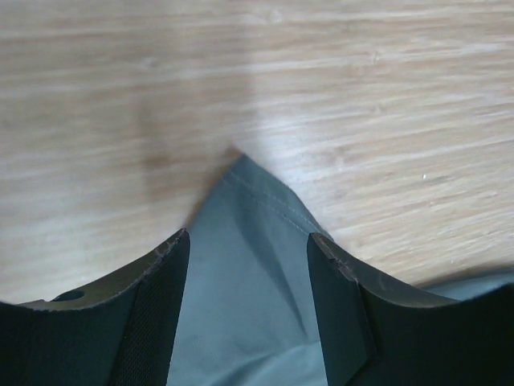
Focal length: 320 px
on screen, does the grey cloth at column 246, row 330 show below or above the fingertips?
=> below
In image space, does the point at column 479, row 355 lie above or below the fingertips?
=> below
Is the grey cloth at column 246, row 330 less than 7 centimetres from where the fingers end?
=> no
